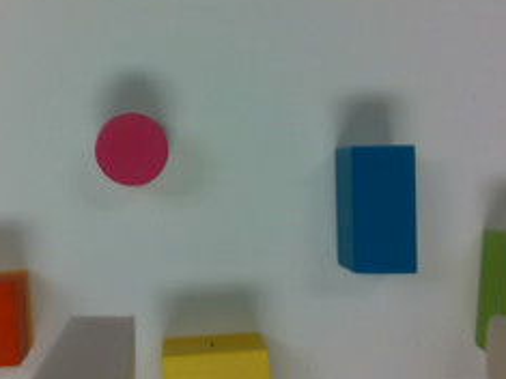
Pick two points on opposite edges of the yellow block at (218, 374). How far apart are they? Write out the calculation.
True size ≈ 4.8 cm
Edges: (164, 374), (270, 374)
Size in pixels = 270 - 164 = 106 px
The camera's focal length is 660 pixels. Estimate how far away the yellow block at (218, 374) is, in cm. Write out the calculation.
Depth = focal length * true size / size in pixels = 660 * 4.8 / 106 = 29.9 cm
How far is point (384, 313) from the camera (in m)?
0.335
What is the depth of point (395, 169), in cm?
30.7
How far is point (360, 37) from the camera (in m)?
0.333
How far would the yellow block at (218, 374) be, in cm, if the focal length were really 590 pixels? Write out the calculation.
Depth = focal length * true size / size in pixels = 590 * 4.8 / 106 = 26.7 cm
